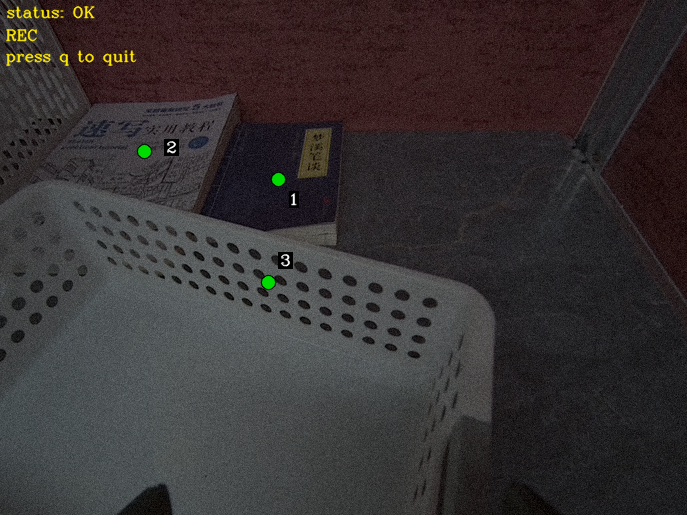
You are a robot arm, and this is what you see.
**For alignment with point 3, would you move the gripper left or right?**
Left.

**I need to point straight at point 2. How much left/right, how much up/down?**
Left: 0.204 m and up: 0.058 m.

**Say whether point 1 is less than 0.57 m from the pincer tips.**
Yes.

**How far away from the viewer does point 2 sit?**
0.380 m.

